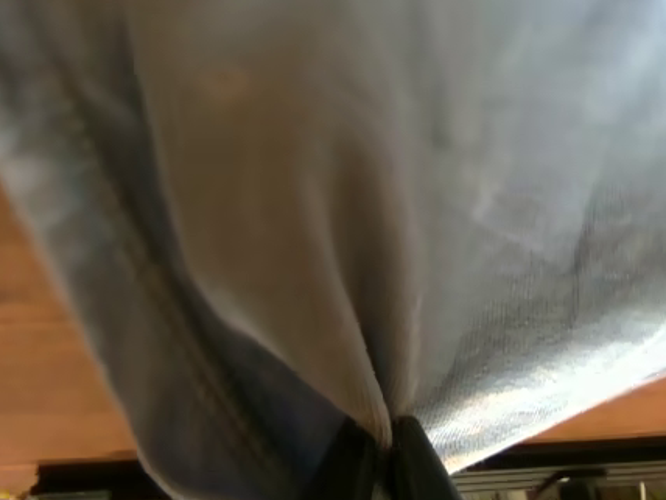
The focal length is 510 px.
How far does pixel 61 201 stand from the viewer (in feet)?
0.555

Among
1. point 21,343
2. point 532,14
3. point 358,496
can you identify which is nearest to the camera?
point 358,496

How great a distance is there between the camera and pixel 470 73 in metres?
0.137

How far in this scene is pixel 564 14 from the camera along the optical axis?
128mm

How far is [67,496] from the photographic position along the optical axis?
0.360m

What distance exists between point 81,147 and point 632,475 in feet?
1.488

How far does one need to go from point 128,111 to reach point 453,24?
91mm

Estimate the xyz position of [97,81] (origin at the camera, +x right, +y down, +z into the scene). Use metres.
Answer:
(-0.062, -0.045, 0.142)

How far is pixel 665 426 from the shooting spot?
36.4cm

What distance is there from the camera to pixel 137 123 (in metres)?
0.147

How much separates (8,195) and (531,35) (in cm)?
17.1

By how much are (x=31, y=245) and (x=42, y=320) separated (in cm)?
5.2

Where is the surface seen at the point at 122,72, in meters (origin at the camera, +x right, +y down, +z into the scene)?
(-0.055, -0.046, 0.139)

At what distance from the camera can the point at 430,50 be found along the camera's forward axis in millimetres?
131

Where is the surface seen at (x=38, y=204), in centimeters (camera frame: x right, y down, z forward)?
(-9.4, -1.4, 17.2)

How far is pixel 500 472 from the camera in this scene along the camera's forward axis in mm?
371

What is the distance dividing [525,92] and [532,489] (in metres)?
0.368

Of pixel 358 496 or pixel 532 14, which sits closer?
pixel 358 496

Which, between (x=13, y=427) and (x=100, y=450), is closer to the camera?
(x=13, y=427)

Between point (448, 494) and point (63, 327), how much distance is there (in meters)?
0.225

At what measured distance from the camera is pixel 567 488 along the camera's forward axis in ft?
1.273

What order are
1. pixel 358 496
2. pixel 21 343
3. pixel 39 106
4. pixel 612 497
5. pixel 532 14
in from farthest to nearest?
pixel 612 497
pixel 21 343
pixel 39 106
pixel 532 14
pixel 358 496
